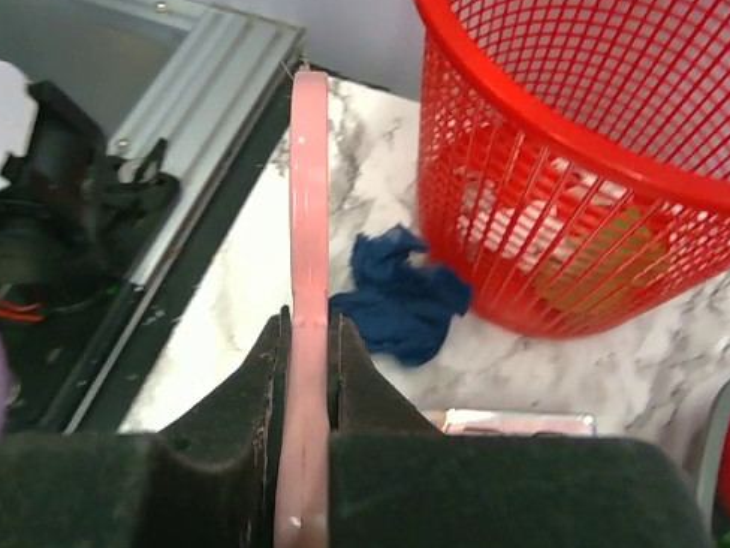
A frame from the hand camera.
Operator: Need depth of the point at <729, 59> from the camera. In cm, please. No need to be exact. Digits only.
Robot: 36
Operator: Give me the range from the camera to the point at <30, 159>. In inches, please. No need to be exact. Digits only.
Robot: 11
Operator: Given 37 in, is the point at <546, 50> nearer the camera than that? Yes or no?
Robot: Yes.
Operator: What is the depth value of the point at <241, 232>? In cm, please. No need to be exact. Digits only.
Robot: 43
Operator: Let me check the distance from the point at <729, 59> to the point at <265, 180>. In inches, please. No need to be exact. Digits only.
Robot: 13
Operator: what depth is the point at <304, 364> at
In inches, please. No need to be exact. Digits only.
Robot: 4
